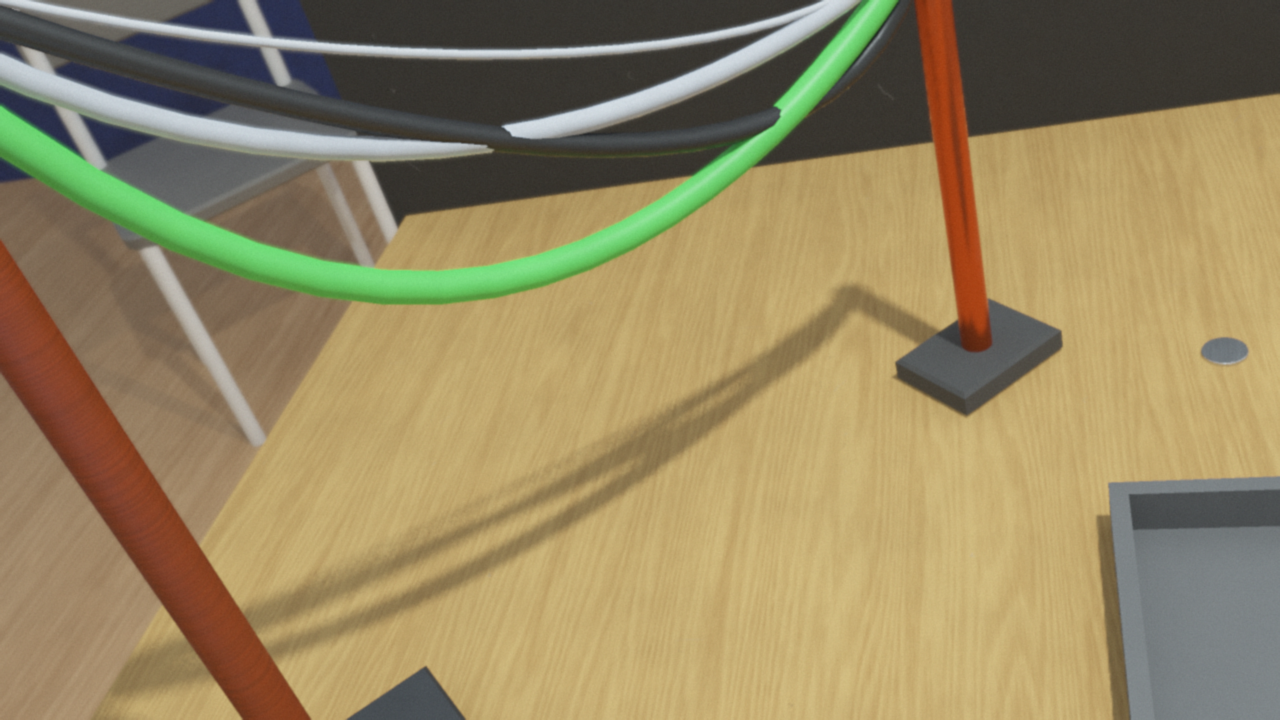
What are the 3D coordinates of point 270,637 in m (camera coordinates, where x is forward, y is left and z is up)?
(0.642, 0.190, -0.143)

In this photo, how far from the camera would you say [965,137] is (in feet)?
1.920

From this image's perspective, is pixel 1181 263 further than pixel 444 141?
Yes

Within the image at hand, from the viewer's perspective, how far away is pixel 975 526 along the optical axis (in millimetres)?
578

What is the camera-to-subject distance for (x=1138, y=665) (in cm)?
46.8

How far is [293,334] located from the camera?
2.592 meters

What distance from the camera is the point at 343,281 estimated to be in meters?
0.441

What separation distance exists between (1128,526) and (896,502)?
4.49 inches

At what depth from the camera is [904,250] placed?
0.775m

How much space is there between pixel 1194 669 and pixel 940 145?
0.834 feet

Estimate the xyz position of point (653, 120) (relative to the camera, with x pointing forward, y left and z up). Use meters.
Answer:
(0.903, -0.010, 0.173)

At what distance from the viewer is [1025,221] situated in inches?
30.16

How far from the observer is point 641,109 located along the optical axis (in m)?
0.485

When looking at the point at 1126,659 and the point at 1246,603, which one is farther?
the point at 1246,603

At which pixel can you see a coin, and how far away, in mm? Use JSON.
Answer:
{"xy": [1224, 351], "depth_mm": 625}

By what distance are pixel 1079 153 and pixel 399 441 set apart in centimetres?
47.1

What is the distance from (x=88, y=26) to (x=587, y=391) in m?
1.871

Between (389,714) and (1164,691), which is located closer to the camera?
(1164,691)
